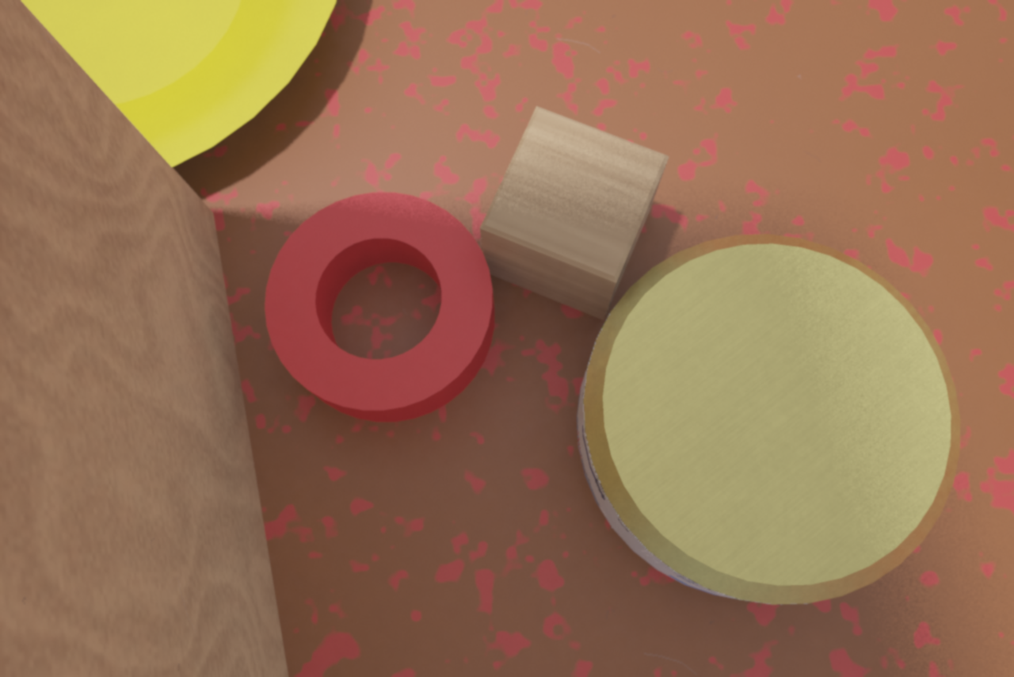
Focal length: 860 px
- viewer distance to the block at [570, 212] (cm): 20.5
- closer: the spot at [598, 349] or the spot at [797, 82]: spot at [598, 349]
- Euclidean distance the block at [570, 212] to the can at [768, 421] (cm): 6.6
